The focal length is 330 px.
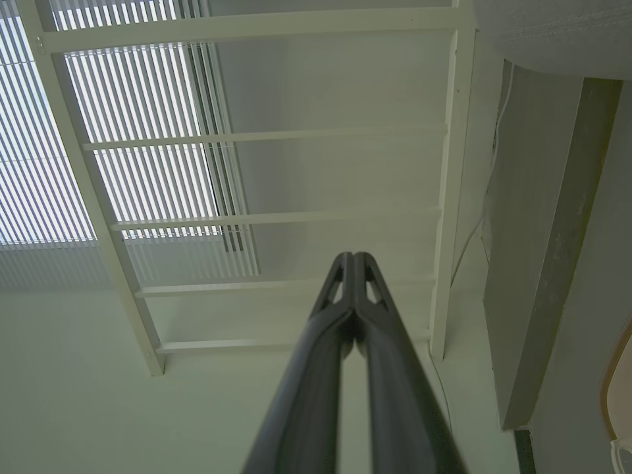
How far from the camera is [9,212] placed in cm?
115.8

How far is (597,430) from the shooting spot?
1.897 feet

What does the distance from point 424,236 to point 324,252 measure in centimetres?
34.0

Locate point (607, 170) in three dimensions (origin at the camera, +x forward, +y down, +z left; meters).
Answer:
(0.533, -0.122, -0.535)

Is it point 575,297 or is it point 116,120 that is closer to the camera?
point 575,297

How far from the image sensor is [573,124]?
1.721 ft

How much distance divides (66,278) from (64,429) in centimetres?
52.0

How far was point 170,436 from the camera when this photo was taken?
95.5cm

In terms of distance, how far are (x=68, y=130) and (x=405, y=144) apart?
0.861m

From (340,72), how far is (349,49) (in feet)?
0.206

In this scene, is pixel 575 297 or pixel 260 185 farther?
pixel 260 185

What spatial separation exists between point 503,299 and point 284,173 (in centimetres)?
73.6

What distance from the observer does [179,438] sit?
95.0 cm

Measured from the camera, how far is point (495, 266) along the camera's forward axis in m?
0.885

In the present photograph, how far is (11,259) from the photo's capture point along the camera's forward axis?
1.227 meters

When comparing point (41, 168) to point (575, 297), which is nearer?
point (575, 297)

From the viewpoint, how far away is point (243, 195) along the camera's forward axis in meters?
0.956

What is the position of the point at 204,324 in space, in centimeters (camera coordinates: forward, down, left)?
(104.8, 27.7, 35.0)

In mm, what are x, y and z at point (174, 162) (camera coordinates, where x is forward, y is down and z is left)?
(919, -207, 390)

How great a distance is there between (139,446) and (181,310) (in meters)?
0.399

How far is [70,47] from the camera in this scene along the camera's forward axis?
0.683 m
